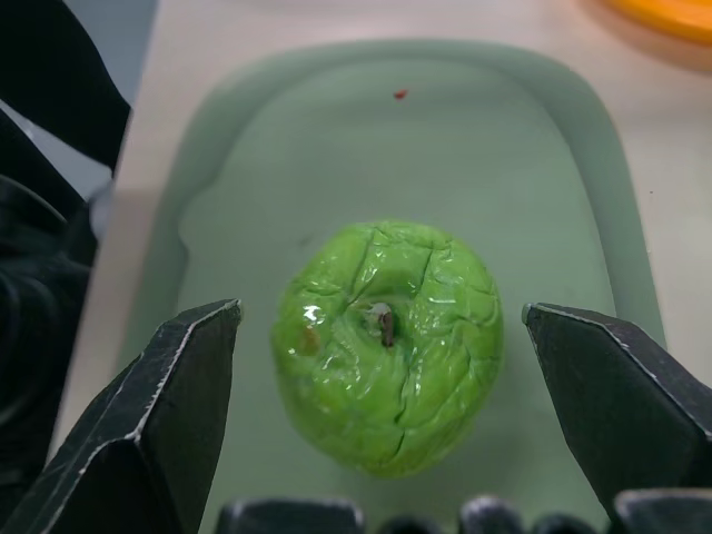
> the depth at the spot at [655, 229]? Answer in meters. Just the number.
0.170
> Please tell me the depth of the spot at [393, 336] as seen from the camera. Answer in meters. Just the number.
0.097
> Roughly how far is the spot at [615, 244] from the spot at [162, 293] in the actual scene? Answer in meters. Just the number.
0.179
> Need depth of the spot at [615, 244] from the camera. Answer in meters. Just the number.
0.168
> Guess how far the spot at [162, 293] is from the lens. Answer in meters. Just the number.
0.178
